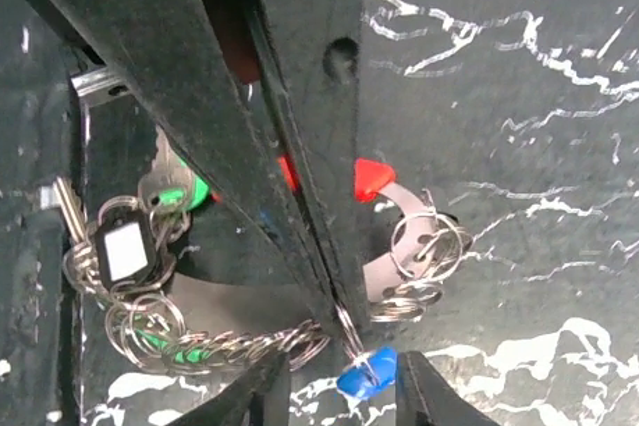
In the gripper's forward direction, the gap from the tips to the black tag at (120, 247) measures 7.9cm.
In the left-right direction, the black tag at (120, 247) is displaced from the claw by 8.7cm left.
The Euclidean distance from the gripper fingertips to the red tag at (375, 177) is 9.9cm.
